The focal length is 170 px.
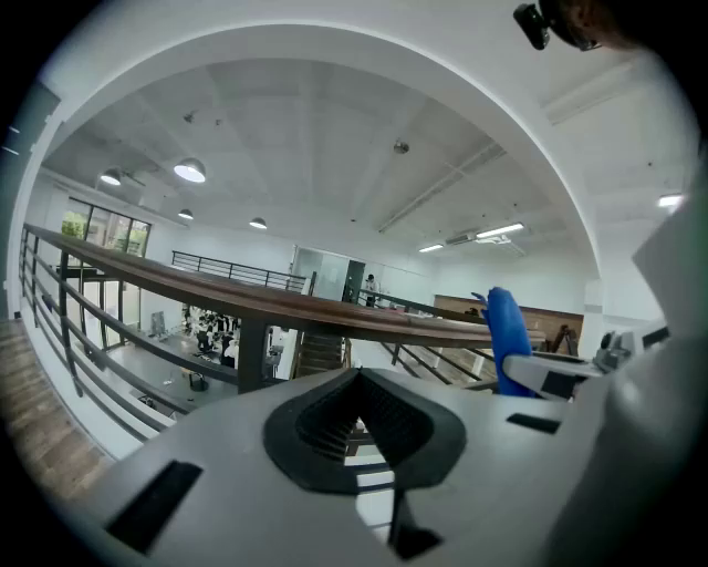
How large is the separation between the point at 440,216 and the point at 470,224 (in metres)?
0.871

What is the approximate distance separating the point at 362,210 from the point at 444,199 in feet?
8.963

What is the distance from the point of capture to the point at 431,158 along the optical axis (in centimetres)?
248.5

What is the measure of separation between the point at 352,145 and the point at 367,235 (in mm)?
3881

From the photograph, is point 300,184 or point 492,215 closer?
point 492,215

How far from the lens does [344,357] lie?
4555 mm

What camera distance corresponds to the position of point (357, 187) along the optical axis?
161.63 inches

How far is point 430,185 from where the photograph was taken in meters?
3.217

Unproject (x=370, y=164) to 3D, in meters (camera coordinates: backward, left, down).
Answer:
(-3.141, -0.281, -2.579)

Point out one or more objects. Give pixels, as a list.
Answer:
- handrail [256, 299]
- cloth [509, 338]

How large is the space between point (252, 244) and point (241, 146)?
3.769 metres

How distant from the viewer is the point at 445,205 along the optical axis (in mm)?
3597

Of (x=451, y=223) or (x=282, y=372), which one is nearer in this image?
(x=282, y=372)

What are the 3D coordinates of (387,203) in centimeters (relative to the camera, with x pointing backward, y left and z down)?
(-452.3, -89.1, -234.8)

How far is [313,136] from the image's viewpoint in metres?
2.553

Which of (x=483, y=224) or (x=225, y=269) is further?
(x=225, y=269)

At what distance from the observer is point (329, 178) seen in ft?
12.851

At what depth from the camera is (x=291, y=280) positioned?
241.47 inches
